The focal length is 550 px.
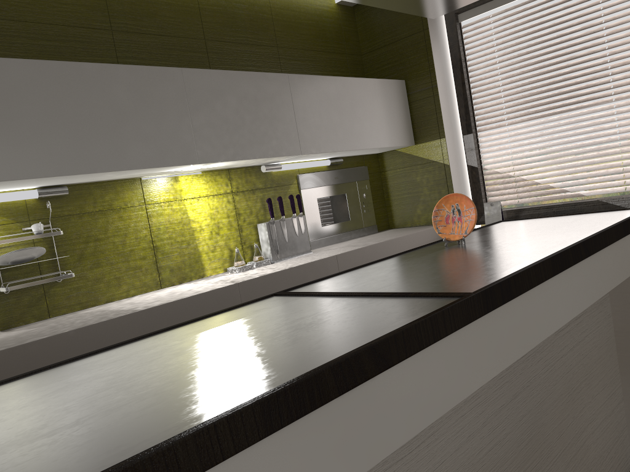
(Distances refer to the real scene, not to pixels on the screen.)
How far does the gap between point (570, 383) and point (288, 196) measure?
1700mm

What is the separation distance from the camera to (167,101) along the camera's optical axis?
7.73ft

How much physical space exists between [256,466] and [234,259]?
7.39 feet

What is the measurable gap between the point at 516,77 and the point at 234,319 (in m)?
12.2

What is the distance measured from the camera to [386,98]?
3.45 metres

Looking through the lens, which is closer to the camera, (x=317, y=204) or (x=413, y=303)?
(x=413, y=303)

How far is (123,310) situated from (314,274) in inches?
37.5

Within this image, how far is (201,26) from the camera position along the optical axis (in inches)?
115

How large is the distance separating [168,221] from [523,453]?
6.07 ft

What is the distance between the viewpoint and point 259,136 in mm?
2701

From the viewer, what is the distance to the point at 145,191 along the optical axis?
2616mm

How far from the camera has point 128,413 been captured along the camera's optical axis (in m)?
0.79

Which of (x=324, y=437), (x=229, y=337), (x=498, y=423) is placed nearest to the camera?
(x=324, y=437)

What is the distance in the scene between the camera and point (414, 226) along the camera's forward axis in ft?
12.3

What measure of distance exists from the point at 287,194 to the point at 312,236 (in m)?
0.31

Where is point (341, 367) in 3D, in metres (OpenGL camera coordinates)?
(0.04, -0.21, -0.86)

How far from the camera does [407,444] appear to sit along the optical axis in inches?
51.0

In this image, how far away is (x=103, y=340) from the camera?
1.96 meters

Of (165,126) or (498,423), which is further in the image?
(165,126)

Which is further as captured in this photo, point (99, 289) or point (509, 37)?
point (509, 37)

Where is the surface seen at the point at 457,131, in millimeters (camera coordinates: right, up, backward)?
(938, 691, -3595)

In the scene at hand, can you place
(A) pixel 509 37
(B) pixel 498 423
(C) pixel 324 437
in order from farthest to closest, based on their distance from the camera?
(A) pixel 509 37
(B) pixel 498 423
(C) pixel 324 437

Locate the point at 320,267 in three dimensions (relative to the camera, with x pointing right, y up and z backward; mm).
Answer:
(29, -157, -2753)
